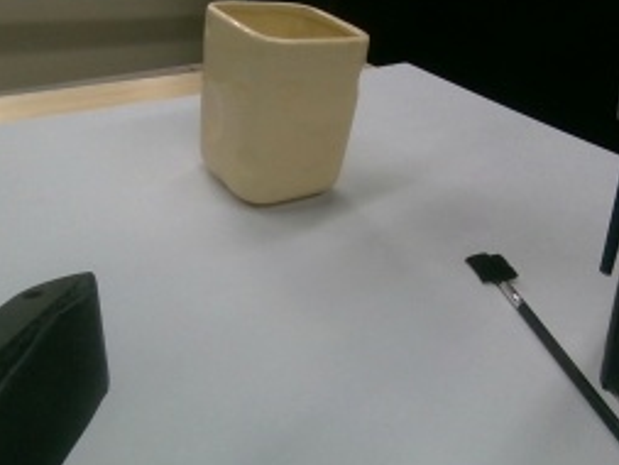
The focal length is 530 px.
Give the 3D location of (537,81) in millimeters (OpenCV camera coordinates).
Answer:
(399, -263, 948)

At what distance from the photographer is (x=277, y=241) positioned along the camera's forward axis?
0.326m

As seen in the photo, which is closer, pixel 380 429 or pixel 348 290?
pixel 380 429

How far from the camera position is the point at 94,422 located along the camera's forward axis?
0.672 ft

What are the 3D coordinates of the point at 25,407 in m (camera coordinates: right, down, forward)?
(-0.036, 0.022, 0.065)

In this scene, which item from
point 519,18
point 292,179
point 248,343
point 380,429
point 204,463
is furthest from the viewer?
point 519,18

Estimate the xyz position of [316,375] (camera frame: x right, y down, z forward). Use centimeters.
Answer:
(0.3, 6.7, 24.4)

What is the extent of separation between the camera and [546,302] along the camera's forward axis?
32.0 centimetres

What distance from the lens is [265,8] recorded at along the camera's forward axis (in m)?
0.359

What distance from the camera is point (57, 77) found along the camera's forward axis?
145.9 centimetres

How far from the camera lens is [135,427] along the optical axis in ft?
0.676

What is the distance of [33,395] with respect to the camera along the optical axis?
0.217 ft

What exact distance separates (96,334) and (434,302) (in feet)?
0.809

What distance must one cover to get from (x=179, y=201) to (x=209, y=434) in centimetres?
17.3

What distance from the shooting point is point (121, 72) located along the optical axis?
1584 mm

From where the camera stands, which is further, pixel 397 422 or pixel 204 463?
pixel 397 422

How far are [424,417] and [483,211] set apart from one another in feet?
0.682

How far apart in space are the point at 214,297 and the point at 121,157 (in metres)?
0.157

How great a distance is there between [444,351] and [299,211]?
13.7cm

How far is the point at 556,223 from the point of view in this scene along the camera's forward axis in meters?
0.405

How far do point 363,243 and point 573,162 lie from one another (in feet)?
0.936

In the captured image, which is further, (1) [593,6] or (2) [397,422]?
(1) [593,6]

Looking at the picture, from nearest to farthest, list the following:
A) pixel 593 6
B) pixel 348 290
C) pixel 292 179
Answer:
1. pixel 348 290
2. pixel 292 179
3. pixel 593 6
